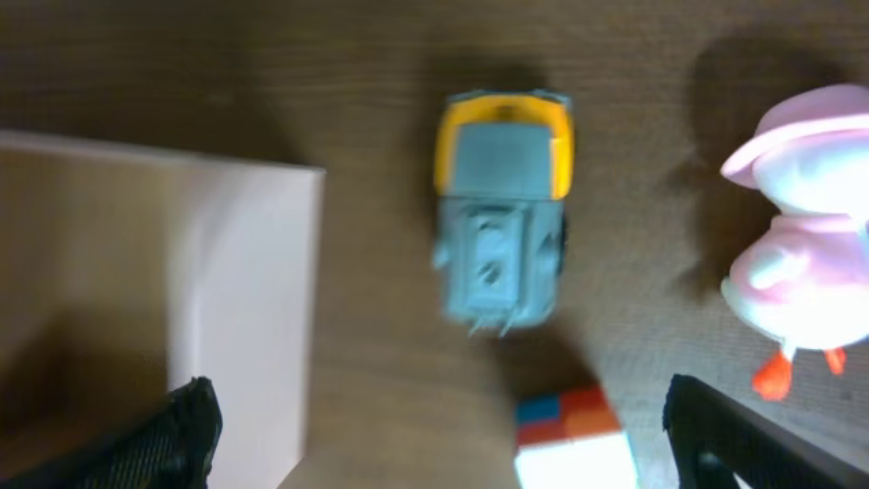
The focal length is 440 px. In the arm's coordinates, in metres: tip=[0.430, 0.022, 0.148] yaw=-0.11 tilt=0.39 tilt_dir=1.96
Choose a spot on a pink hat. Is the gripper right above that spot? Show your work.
Pink hat: at (828, 109)
Going straight down, the gripper lands at: (471, 310)
Offset right in the picture ≈ 0.132 m
Offset up in the picture ≈ 0.080 m
Picture right, in the arm's axes = (cos(yaw), sin(yaw)) = (cos(-0.11), sin(-0.11)) = (0.994, -0.110)
Picture up, in the arm's axes = (-sin(yaw), cos(yaw)) = (0.110, 0.994)
Move = offset right × picture right + offset up × picture up = 0.132 × (0.994, -0.110) + 0.080 × (0.110, 0.994) = (0.140, 0.065) m
New position = tip + move = (0.430, 0.022) + (0.140, 0.065) = (0.570, 0.087) m
Distance to move = √(0.140² + 0.065²) = 0.154 m
Lined up (within 0.02 m)? 0.154 ≥ 0.02, so no
